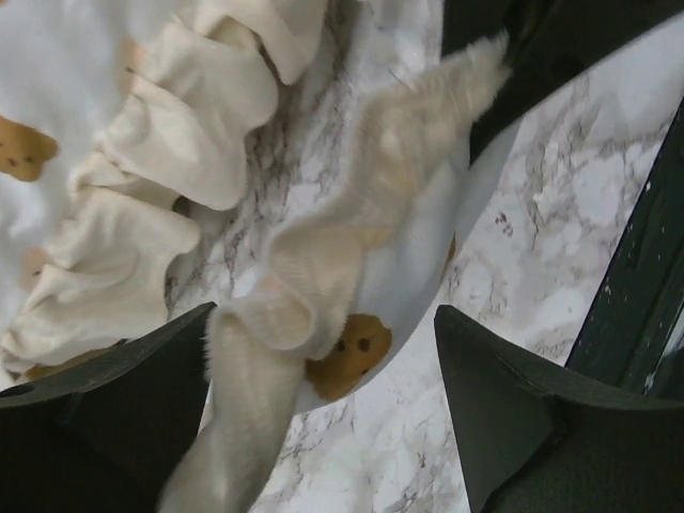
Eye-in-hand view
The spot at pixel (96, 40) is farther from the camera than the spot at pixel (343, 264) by 100 mm.
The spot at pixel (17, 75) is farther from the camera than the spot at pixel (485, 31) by 98 mm.
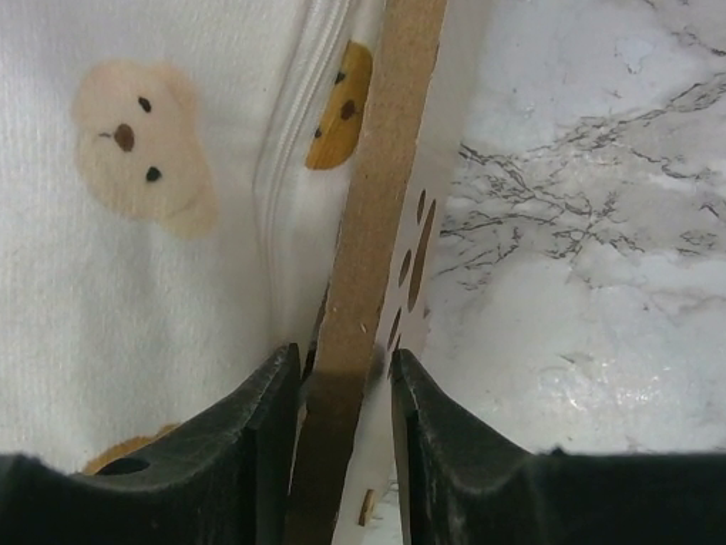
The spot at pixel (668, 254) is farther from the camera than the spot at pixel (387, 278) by 110 mm.
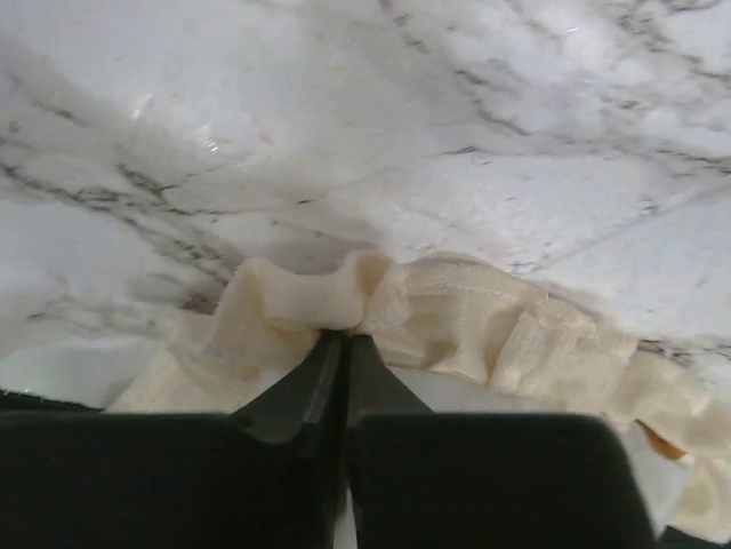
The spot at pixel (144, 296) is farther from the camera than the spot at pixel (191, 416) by 122 mm.
